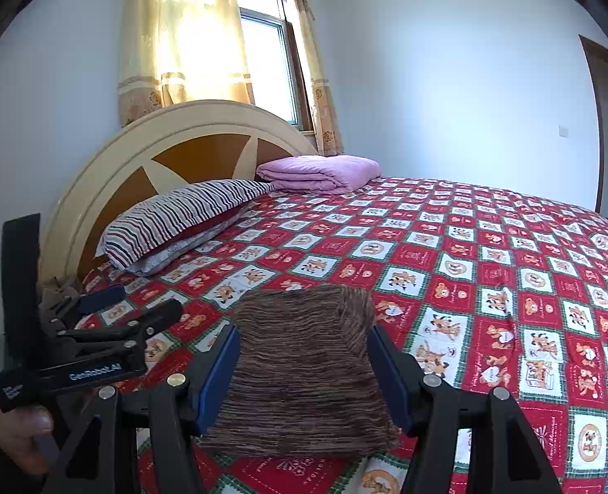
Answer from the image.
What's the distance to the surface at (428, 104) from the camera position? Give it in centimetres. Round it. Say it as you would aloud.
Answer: One hundred sixty-two centimetres.
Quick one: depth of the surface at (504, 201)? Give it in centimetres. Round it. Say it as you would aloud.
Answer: Eighty-two centimetres.
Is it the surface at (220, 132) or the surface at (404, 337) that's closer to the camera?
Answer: The surface at (404, 337).
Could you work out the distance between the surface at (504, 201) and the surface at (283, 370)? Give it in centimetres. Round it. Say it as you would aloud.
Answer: One hundred nine centimetres.
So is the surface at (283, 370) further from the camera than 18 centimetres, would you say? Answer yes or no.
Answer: Yes.
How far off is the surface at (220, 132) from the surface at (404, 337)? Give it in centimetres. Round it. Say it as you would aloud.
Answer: One hundred eighteen centimetres.
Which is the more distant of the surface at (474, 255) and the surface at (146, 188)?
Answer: The surface at (146, 188).
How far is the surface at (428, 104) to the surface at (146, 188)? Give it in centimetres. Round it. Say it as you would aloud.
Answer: Two hundred one centimetres.
